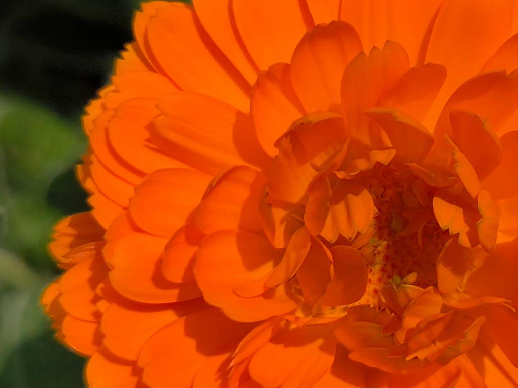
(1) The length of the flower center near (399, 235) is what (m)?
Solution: The longest visible dimension of the flower center near (399, 235) is 0.015 m.
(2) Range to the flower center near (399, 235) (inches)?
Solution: The flower center near (399, 235) is at a depth of 5.5 in.
